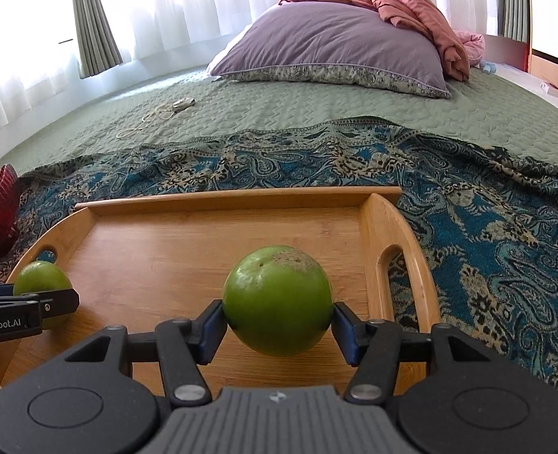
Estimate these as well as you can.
If I'm looking through this camera, how far away is point <81, 194>?
A. 10.1cm
B. 5.2cm
C. 39.2cm
D. 19.9cm
C.
distance from point <399, 62> to point <209, 84>?
A. 61.0cm
B. 89.6cm
C. 41.5cm
A.
Point <416, 102> is how far from the camera?
A. 55.0cm
B. 31.6cm
A.
closest to cam between point <488, 95> and point <209, 84>?
A. point <488, 95>
B. point <209, 84>
A.
Say which is nearer to the lens: point <169, 185> or point <410, 121>.
A. point <410, 121>
B. point <169, 185>
B.
Guess how far point <399, 62> is from the lens.
A. 59.6cm
B. 102.2cm
C. 175.3cm
A.
Determine the distance from point <81, 194> to point <488, 95>.
A. 205.3cm
B. 138.0cm
C. 305.4cm
D. 92.8cm
D.
